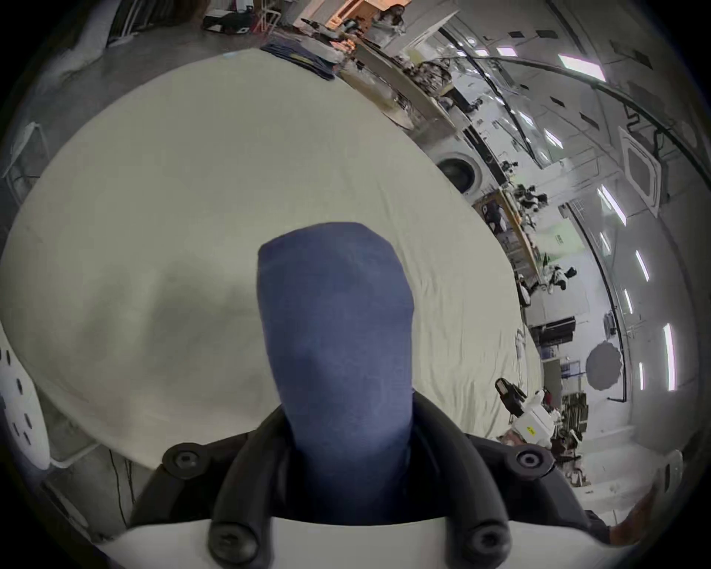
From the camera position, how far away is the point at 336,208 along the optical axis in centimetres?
33.6

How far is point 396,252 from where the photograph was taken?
0.415 meters

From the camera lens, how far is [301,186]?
0.301m

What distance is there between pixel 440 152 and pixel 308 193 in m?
1.411

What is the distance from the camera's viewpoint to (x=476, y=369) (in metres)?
0.537

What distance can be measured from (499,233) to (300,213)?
513.1 cm

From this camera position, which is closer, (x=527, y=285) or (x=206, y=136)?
(x=206, y=136)

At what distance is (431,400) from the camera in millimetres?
376

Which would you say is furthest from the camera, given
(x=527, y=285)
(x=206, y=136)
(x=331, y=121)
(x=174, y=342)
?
(x=527, y=285)

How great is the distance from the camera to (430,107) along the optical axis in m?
1.052

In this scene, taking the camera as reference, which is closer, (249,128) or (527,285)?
(249,128)

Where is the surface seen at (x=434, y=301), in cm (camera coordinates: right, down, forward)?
(18.4, 3.7, 46.8)

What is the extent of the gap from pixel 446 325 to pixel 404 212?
295mm

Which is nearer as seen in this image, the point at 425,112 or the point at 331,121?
the point at 331,121

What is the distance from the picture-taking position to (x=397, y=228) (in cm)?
44.5

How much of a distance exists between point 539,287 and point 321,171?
194.27 inches

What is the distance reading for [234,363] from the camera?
180mm

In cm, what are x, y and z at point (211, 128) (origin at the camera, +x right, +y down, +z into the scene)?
(-22.3, -24.3, 21.5)

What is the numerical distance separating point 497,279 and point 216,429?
1198 millimetres

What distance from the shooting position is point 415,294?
0.418 metres

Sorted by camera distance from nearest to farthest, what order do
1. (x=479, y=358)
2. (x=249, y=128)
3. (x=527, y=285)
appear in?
(x=249, y=128) < (x=479, y=358) < (x=527, y=285)

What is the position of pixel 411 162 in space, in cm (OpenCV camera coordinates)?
(20.1, -44.2, 66.0)

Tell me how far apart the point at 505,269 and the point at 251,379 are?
4.844 ft
